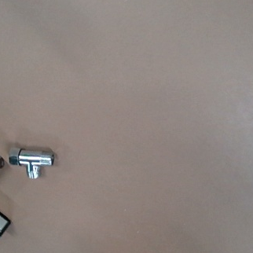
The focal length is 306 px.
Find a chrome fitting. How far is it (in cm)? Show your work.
Position in the image: (32, 158)
Edge pixels: (9, 162), (52, 164)
Apparent span = sqrt((52 - 9)^2 + (164 - 162)^2) = 43 px
Actual span: about 5.8 cm
Depth = focal length * actual span / apparent span = 306 * 5.8 / 43 = 41.3 cm
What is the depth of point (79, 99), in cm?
38.2
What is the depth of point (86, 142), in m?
0.406
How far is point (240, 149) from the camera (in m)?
0.381
